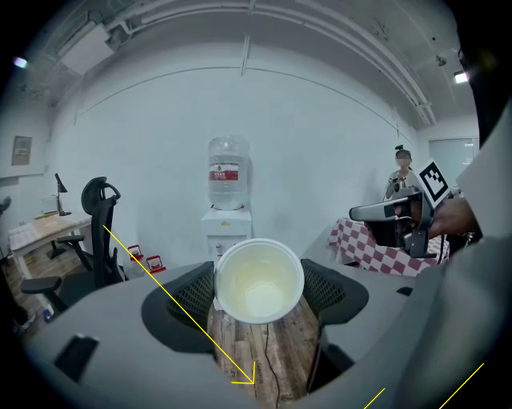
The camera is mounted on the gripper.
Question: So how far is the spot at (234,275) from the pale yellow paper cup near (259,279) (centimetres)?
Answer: 2.1

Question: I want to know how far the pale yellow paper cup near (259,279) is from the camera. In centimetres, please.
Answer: 9.2

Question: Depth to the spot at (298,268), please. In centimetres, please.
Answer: 8.2

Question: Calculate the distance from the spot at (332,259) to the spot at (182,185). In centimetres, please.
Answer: 167.6

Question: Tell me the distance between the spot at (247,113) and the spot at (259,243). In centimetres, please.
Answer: 105.3

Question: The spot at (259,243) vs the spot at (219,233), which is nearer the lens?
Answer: spot at (259,243)

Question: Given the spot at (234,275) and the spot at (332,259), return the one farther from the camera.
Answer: spot at (332,259)

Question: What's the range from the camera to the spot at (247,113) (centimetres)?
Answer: 82.3

